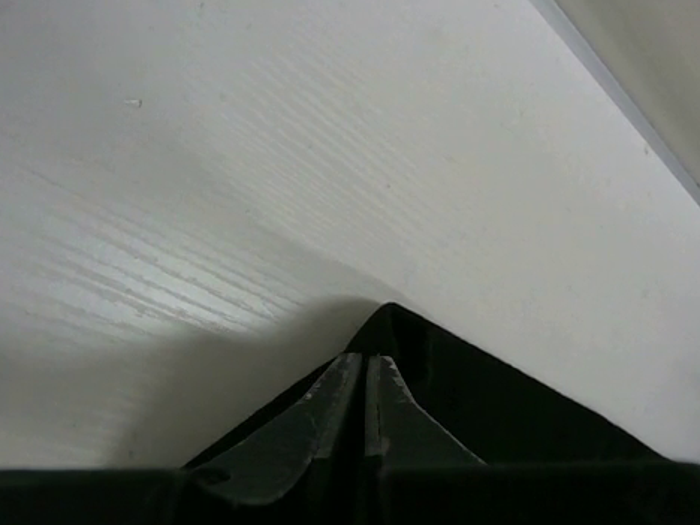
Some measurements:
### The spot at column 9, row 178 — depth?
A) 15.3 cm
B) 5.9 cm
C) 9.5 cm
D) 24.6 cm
A) 15.3 cm

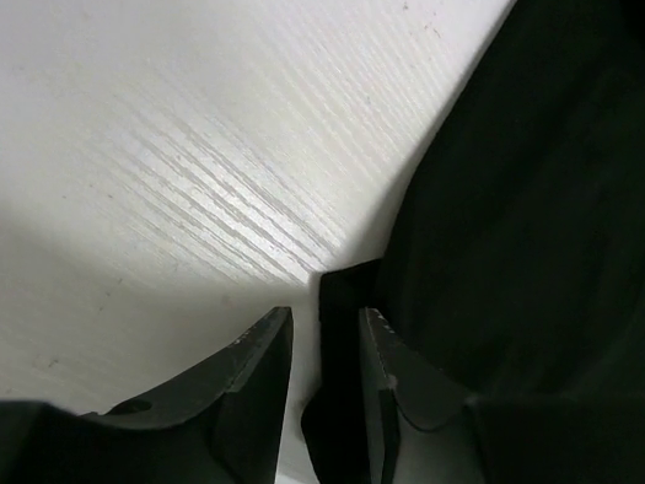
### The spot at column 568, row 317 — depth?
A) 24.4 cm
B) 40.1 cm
A) 24.4 cm

